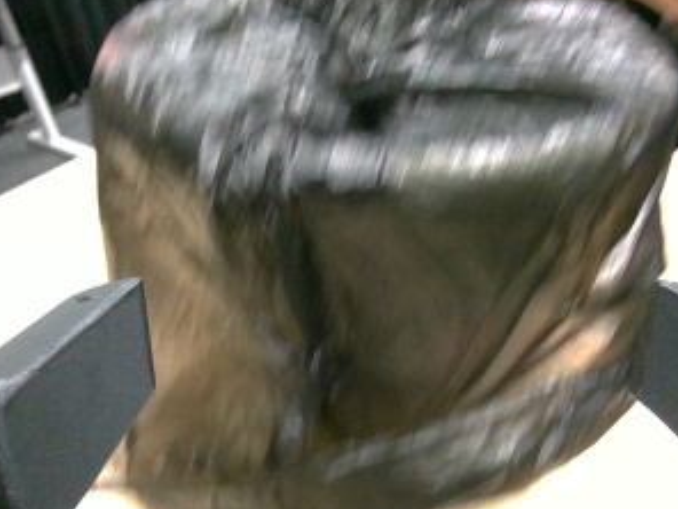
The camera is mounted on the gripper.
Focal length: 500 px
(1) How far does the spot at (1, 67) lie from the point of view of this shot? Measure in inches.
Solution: about 73.5 inches
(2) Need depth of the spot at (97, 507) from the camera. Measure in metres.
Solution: about 0.248 metres
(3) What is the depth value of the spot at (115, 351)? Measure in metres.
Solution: about 0.074 metres
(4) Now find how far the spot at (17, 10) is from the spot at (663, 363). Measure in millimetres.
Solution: about 2602 millimetres
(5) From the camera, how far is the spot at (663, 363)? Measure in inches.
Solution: about 3.2 inches
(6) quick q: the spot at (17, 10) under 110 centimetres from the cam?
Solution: nope
